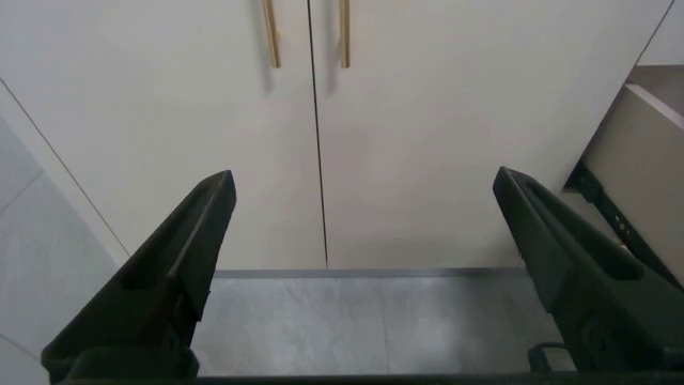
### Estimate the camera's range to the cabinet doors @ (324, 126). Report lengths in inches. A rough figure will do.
20 inches

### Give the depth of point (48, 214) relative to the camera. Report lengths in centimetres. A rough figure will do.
57 centimetres

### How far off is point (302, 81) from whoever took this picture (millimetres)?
458 millimetres

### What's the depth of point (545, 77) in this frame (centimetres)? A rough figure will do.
46 centimetres

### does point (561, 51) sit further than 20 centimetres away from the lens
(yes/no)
yes

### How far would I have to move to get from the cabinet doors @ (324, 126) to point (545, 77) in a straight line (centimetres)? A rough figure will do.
30 centimetres

